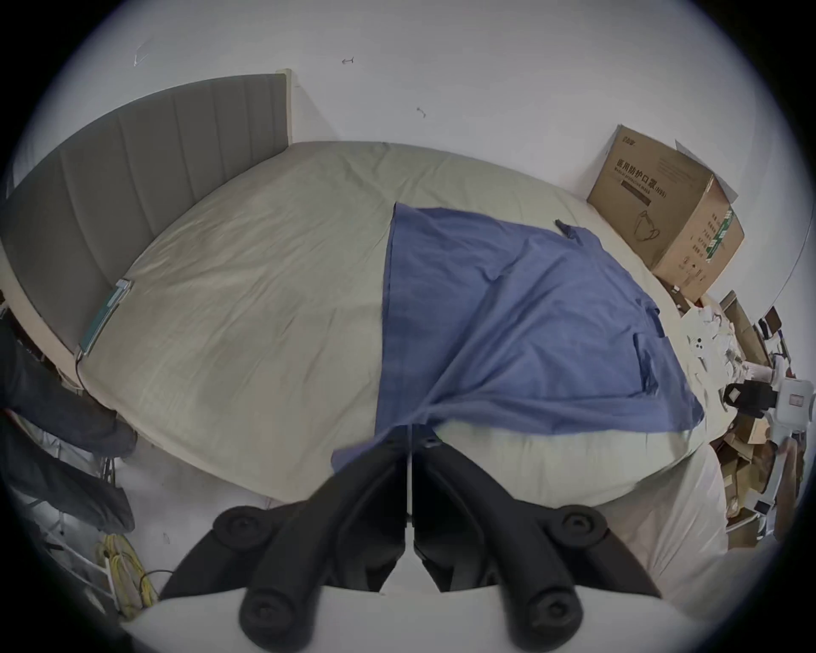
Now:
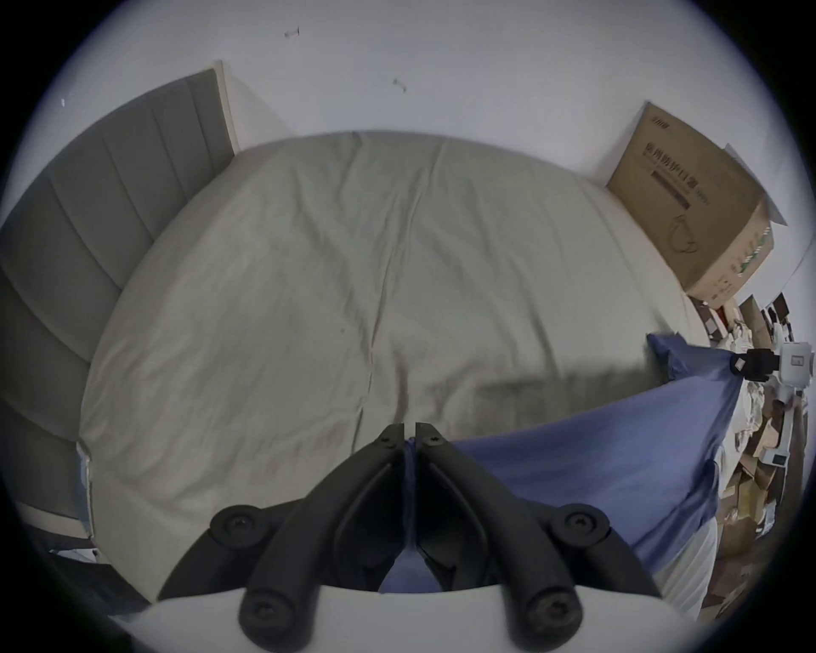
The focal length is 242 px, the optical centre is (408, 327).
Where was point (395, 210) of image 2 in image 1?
[410, 180]
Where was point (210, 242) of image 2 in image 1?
[283, 182]
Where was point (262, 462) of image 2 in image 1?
[312, 258]
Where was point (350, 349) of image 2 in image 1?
[379, 221]
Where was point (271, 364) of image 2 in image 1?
[329, 223]
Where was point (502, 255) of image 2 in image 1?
[477, 205]
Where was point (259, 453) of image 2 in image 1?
[311, 254]
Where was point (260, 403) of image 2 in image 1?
[319, 236]
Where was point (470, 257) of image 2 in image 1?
[455, 202]
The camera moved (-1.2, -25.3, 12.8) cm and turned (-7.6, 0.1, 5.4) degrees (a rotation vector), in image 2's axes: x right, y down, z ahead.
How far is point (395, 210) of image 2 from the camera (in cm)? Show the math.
Same point in image 1: (410, 180)
Lens distortion: too large to triangulate
Depth by eye ~ 36.4 cm
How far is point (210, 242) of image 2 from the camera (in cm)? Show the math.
Same point in image 1: (283, 182)
Lens distortion: too large to triangulate
Depth by eye ~ 31.3 cm
